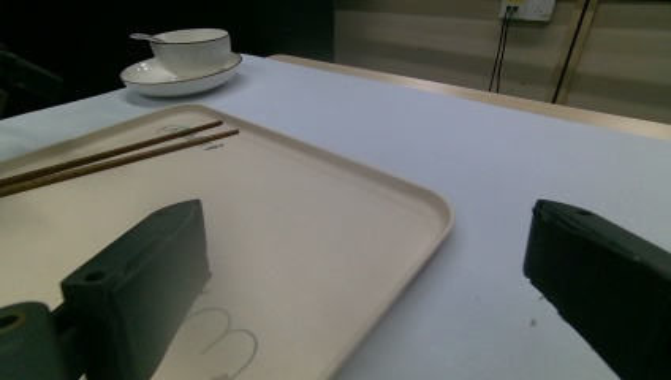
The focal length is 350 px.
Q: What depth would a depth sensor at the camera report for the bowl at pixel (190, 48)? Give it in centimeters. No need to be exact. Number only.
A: 47
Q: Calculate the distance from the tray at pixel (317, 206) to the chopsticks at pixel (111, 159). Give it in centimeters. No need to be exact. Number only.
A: 23
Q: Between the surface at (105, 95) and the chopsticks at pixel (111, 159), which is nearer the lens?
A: chopsticks at pixel (111, 159)
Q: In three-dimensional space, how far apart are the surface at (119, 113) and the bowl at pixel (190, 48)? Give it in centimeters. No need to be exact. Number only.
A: 13
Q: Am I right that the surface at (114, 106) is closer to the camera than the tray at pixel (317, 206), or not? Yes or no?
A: No
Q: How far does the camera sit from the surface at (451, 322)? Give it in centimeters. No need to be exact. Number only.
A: 18
